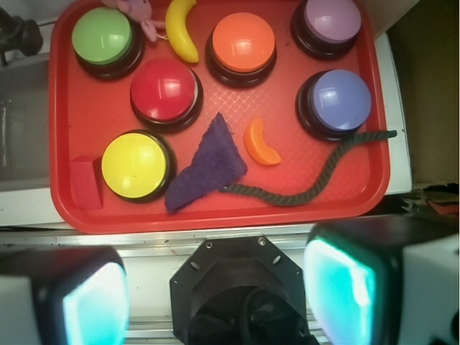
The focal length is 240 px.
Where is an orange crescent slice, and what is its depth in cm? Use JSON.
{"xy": [260, 143], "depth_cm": 28.2}
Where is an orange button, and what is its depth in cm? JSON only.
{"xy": [244, 43], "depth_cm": 26.3}
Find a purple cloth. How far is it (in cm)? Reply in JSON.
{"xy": [209, 165], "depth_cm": 28.3}
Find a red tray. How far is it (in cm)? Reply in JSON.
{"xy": [94, 215], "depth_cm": 30.3}
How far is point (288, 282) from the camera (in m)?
0.273
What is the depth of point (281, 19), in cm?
29.8
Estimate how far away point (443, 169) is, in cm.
26.7
